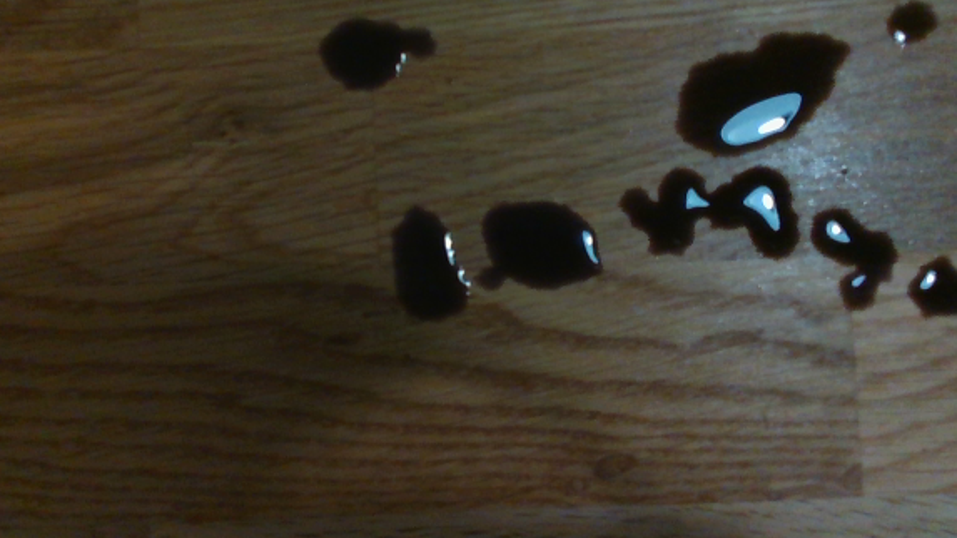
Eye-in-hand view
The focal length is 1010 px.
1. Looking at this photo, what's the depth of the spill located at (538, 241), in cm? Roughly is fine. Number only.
22
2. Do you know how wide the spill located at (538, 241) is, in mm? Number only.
24
